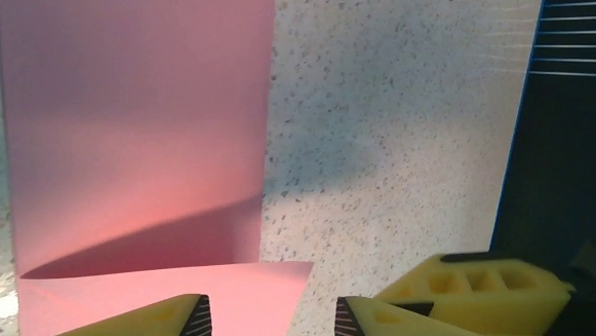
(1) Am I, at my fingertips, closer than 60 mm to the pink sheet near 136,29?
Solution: no
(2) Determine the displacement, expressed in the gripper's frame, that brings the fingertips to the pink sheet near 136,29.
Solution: left: 42 mm, then up: 55 mm, then forward: 58 mm
